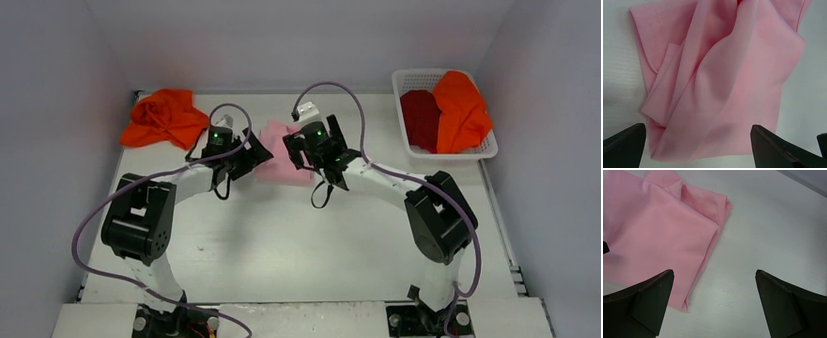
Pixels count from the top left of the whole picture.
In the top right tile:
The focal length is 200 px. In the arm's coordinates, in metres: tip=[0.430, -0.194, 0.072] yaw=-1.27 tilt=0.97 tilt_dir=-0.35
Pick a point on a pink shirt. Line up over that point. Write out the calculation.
Pink shirt: pixel (722, 71)
Going straight down, the gripper lands at: (694, 127)
Gap right in the image ~ 0.011 m
Gap up in the image ~ 0.042 m
Image right, in the arm's axes = (cos(yaw), sin(yaw)) = (cos(-1.27), sin(-1.27)) = (0.296, -0.955)
Image up, in the arm's axes = (-sin(yaw), cos(yaw)) = (0.955, 0.296)
Move = gap right * image right + gap up * image up = 0.011 * (0.296, -0.955) + 0.042 * (0.955, 0.296) = (0.043, 0.002) m
Goal = tip + move = (0.430, -0.194) + (0.043, 0.002) = (0.473, -0.192) m
Length of the move = sqrt(0.043**2 + 0.002**2) = 0.043 m
Lined up already (within 0.02 m)? 0.043 >= 0.02, so no
